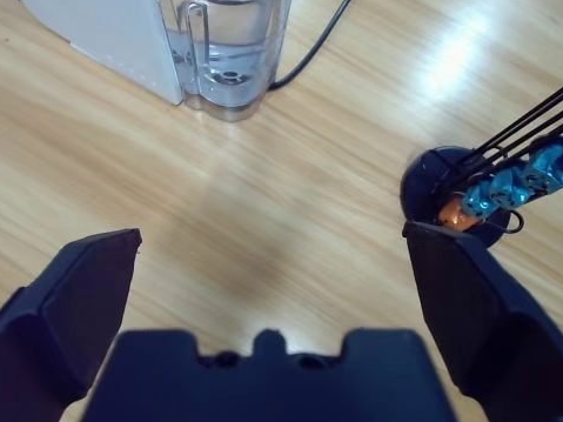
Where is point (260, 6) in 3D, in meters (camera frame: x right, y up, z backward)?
(-0.014, 0.129, -0.237)

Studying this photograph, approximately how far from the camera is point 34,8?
0.337 meters

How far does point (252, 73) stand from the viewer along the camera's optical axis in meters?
0.300

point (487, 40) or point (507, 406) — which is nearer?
point (507, 406)

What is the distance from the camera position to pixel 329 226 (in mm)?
336

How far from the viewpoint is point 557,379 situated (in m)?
0.062

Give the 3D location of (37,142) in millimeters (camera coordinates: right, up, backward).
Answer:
(-226, 63, -325)

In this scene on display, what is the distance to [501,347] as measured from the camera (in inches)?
2.95

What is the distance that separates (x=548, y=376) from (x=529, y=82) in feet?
1.479

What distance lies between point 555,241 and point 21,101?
1.783 ft

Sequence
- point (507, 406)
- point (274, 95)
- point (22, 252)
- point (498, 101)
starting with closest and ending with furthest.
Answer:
point (507, 406), point (22, 252), point (274, 95), point (498, 101)

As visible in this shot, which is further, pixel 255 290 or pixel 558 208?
pixel 558 208

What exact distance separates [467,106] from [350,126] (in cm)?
13.3

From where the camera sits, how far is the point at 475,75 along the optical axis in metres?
0.405

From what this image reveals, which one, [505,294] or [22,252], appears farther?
[22,252]

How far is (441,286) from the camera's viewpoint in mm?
98

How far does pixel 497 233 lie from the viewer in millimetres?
345

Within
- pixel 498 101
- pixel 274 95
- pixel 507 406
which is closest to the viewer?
pixel 507 406

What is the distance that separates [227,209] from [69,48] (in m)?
0.226

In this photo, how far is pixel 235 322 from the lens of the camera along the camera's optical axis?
0.299 m

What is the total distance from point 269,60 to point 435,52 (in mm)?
209

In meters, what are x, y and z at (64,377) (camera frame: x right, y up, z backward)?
(-0.050, -0.039, -0.076)

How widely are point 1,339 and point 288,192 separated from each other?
28.8 cm
